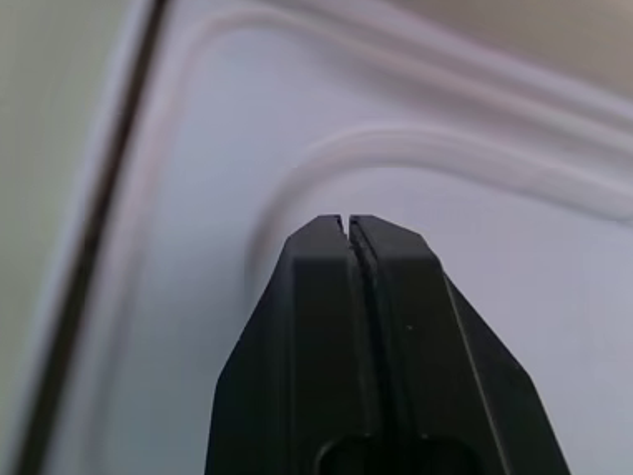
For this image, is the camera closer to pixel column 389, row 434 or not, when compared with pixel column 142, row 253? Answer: yes
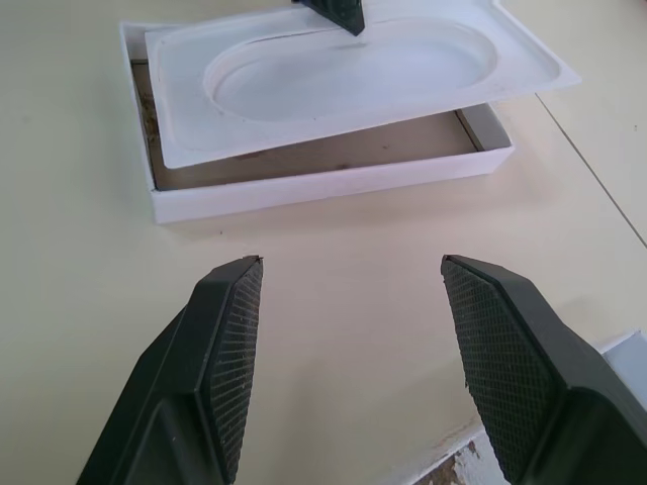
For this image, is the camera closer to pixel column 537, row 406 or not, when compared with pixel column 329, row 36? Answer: yes
